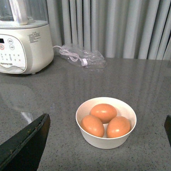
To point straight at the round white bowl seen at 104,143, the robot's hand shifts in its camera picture down.
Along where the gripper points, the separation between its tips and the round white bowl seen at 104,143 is 8.9 cm.
